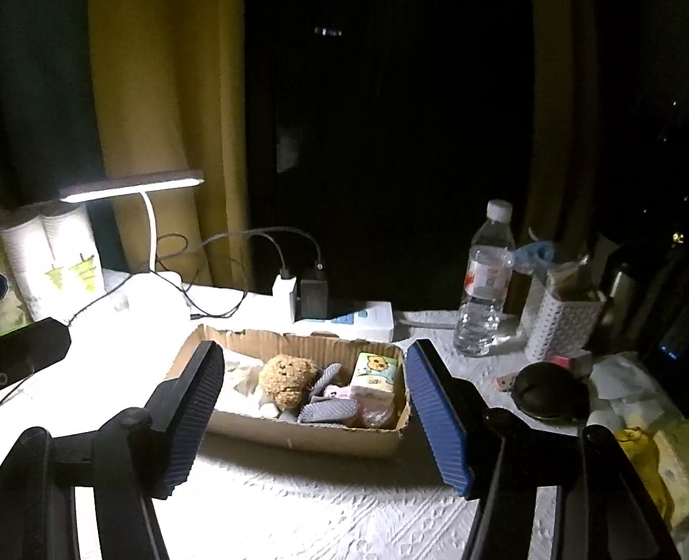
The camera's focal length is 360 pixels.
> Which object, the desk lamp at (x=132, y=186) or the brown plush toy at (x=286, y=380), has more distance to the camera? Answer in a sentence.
Given the desk lamp at (x=132, y=186) and the brown plush toy at (x=286, y=380), the farther one from the lens is the brown plush toy.
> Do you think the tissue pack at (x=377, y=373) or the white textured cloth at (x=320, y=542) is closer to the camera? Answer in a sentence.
For the tissue pack at (x=377, y=373) versus the white textured cloth at (x=320, y=542), closer to the camera is the white textured cloth.
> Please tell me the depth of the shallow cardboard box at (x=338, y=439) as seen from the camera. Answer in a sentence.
The range from the camera to the shallow cardboard box at (x=338, y=439) is 13.0 inches.
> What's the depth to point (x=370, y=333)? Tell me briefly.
In camera coordinates, point (x=370, y=333) has a depth of 20.7 inches.
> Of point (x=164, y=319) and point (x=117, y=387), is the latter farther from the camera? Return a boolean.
False
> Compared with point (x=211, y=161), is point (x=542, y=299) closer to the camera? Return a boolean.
True
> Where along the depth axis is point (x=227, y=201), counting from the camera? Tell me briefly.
From the lens, point (x=227, y=201) is about 25.7 inches away.
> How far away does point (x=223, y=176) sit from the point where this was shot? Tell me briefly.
Point (x=223, y=176) lies at roughly 24.5 inches from the camera.
